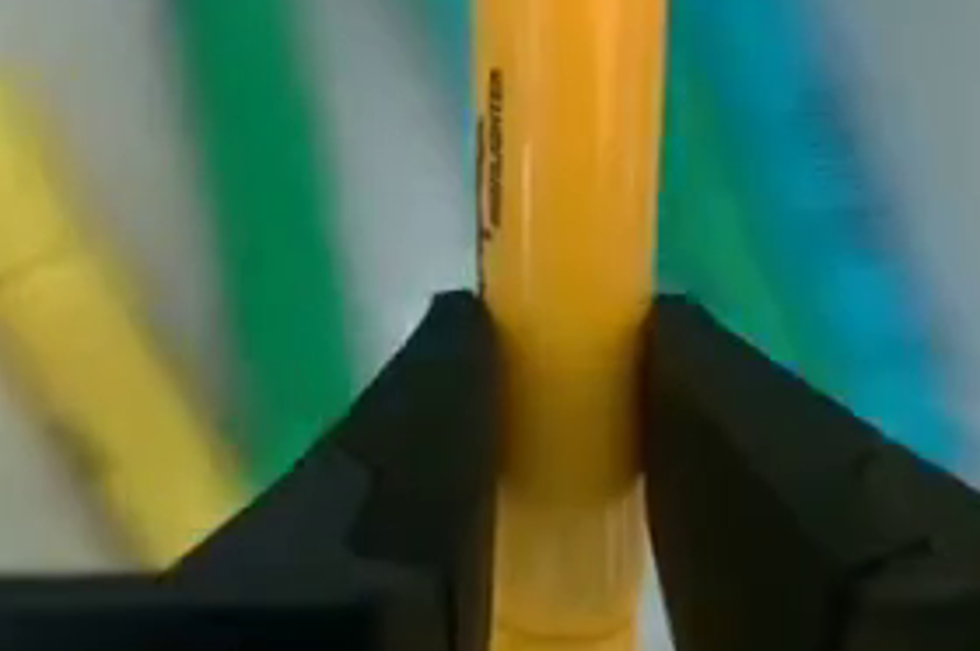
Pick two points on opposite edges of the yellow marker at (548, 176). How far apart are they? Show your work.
Actual size ≈ 1.5 cm
Endpoints: (482, 175), (657, 178)
Size in pixels = √((657 − 482)² + (178 − 175)²) = 175 px
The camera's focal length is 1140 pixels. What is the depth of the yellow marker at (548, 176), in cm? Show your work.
Distance from the camera = focal length × actual size / size in pixels = 1140 × 1.5 / 175 = 9.8 cm
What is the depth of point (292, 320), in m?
0.154
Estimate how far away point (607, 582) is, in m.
0.101
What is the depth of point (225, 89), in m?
0.151
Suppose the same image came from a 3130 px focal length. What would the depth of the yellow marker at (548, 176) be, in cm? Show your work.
Distance from the camera = focal length × actual size / size in pixels = 3130 × 1.5 / 175 = 26.8 cm
